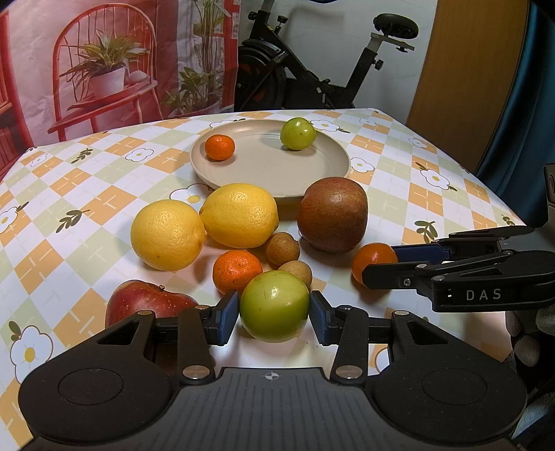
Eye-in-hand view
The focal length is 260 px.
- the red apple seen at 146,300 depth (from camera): 12 centimeters
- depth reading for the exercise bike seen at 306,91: 115 centimeters
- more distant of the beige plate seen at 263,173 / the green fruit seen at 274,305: the beige plate
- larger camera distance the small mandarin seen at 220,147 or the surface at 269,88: the surface at 269,88
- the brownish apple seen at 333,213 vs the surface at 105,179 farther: the surface at 105,179
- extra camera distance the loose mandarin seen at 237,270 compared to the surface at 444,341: 11 centimeters
